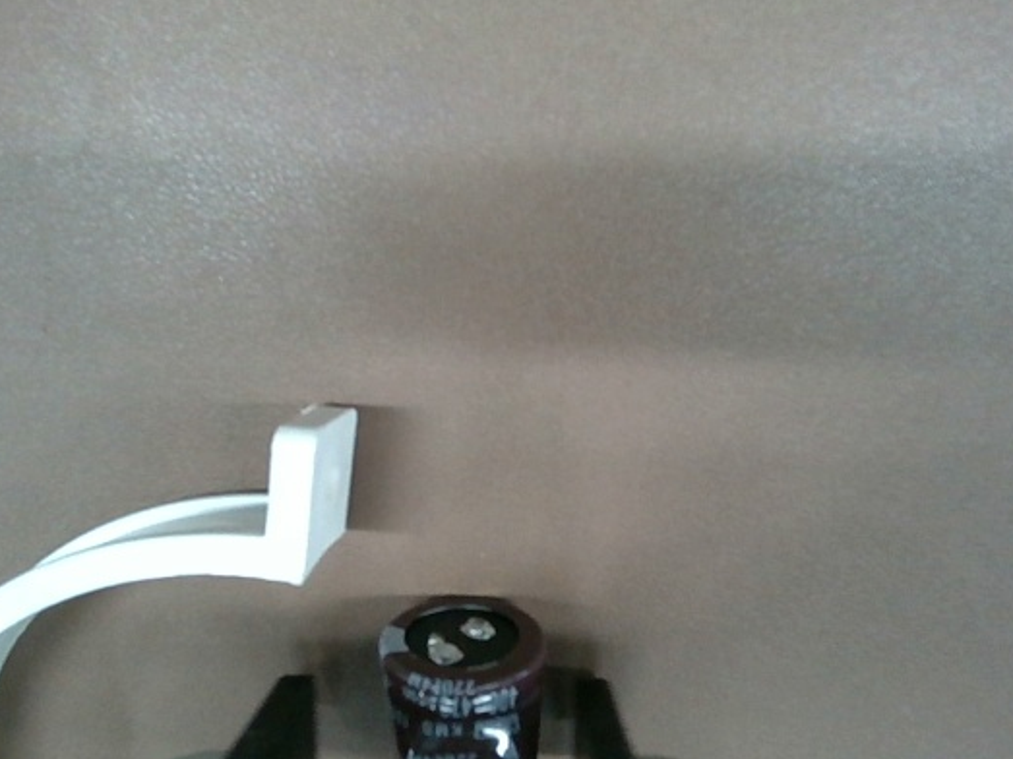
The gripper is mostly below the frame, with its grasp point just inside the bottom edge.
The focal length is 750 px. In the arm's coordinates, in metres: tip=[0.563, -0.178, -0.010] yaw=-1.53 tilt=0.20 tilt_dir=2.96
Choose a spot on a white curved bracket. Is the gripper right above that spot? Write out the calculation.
White curved bracket: pixel (115, 566)
Spot straight below the gripper: (441, 741)
Offset right in the image ≈ -0.050 m
Offset up in the image ≈ 0.054 m
Image right, in the arm's axes = (cos(yaw), sin(yaw)) = (cos(-1.53), sin(-1.53)) = (0.041, -0.999)
Image up, in the arm's axes = (-sin(yaw), cos(yaw)) = (0.999, 0.041)
Move = offset right · image right + offset up · image up = -0.050 · (0.041, -0.999) + 0.054 · (0.999, 0.041) = (0.052, 0.052) m
New position = tip + move = (0.563, -0.178) + (0.052, 0.052) = (0.615, -0.126) m
Length of the move = √(0.052² + 0.052²) = 0.074 m
Lined up (within 0.02 m)? 0.074 ≥ 0.02, so no
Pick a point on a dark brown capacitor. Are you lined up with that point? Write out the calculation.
Dark brown capacitor: pixel (463, 730)
Spot straight below the gripper: (441, 741)
Offset right in the image ≈ 0.008 m
Offset up in the image ≈ 0.025 m
Image right, in the arm's axes = (cos(yaw), sin(yaw)) = (cos(-1.53), sin(-1.53)) = (0.041, -0.999)
Image up, in the arm's axes = (-sin(yaw), cos(yaw)) = (0.999, 0.041)
Move = offset right · image right + offset up · image up = 0.008 · (0.041, -0.999) + 0.025 · (0.999, 0.041) = (0.025, -0.007) m
New position = tip + move = (0.563, -0.178) + (0.025, -0.007) = (0.588, -0.185) m
Length of the move = √(0.025² + (-0.007)²) = 0.026 m
Lined up (within 0.02 m)? 0.026 ≥ 0.02, so no
